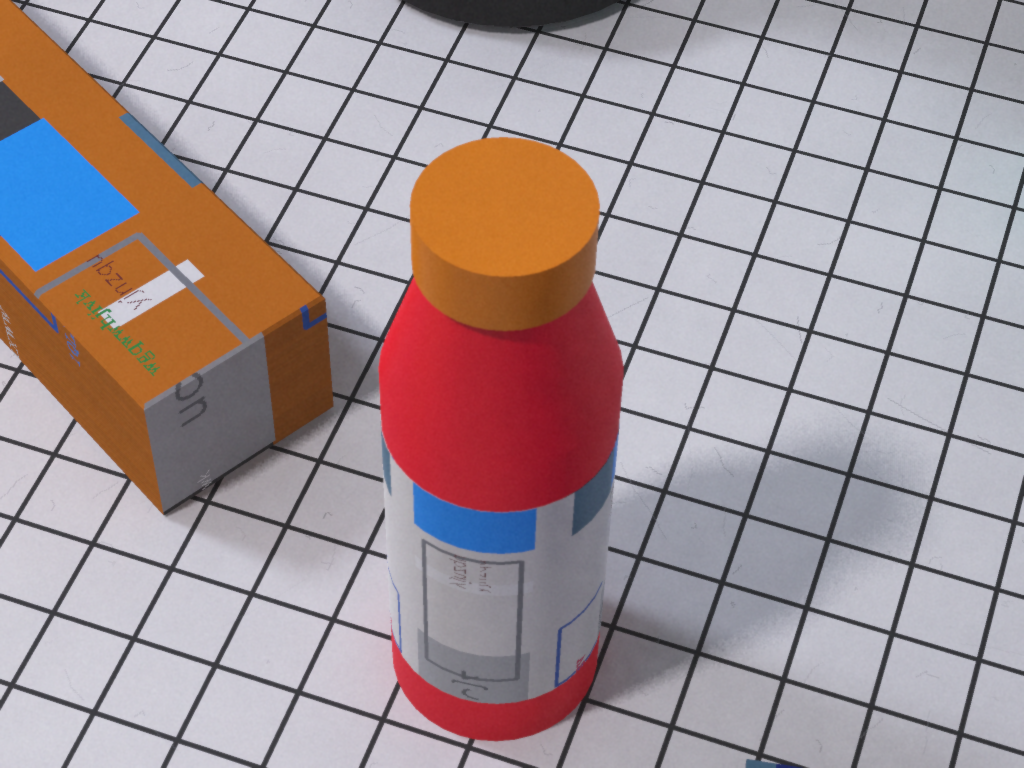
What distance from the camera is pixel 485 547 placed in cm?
38.2

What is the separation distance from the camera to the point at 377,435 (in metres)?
0.483

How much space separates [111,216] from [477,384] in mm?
146

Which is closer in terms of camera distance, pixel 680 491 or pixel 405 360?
pixel 405 360

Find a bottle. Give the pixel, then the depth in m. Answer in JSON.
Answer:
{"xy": [499, 442], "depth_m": 0.360}

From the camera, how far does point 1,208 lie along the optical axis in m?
0.470

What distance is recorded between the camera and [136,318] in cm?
45.2

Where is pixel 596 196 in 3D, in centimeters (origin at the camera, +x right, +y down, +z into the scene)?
(1.3, -3.0, 34.5)

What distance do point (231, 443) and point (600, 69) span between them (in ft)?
0.501

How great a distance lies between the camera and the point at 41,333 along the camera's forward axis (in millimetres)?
468

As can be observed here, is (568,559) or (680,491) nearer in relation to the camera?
(568,559)

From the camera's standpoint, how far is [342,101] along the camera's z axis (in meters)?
0.547

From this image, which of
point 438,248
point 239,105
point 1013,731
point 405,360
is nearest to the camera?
point 438,248

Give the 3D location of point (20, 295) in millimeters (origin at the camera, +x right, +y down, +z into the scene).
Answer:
(-105, -19, 465)

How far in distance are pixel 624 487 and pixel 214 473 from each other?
0.291ft

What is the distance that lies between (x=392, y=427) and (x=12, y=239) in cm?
13.2

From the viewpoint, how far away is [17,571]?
459mm

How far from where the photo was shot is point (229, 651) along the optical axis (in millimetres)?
448
